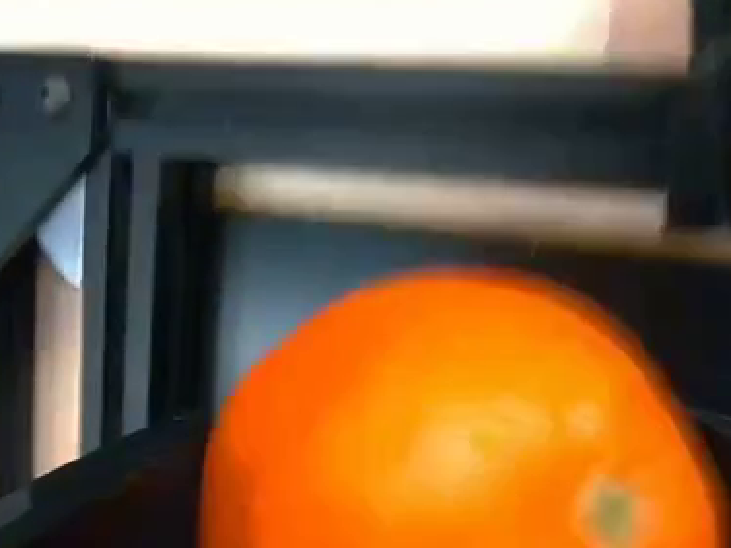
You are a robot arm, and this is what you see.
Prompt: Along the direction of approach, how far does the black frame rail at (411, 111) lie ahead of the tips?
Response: The black frame rail at (411, 111): 0.9 inches.

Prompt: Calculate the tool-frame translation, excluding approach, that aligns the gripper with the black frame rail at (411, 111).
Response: You'd move 0.3 inches left and 2.1 inches up.

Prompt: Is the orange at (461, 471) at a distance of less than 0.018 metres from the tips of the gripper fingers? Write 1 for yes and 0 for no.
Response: 0

